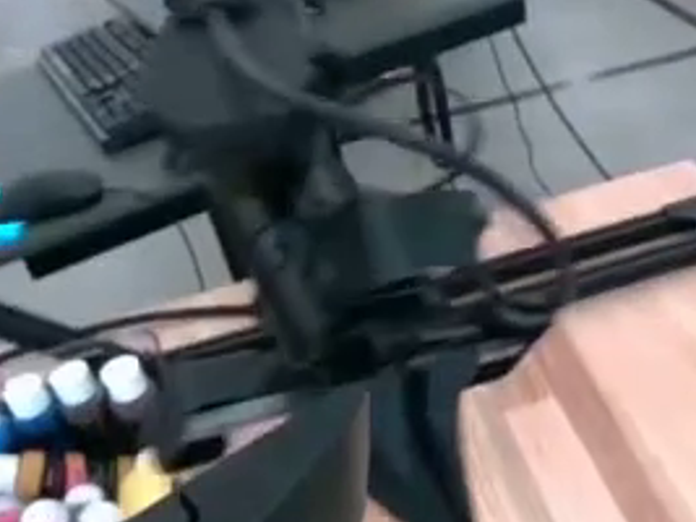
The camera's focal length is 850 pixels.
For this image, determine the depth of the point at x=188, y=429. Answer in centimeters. That's 31.6 cm.
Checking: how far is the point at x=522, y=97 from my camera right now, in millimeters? Estimated at 3184 mm.
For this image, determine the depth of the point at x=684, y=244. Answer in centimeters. It's roughly 75.8 cm from the lens.
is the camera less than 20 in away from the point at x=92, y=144 no
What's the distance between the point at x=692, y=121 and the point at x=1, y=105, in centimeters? ~226.5 cm
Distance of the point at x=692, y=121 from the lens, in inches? Roughly 109.7 in from the viewpoint.
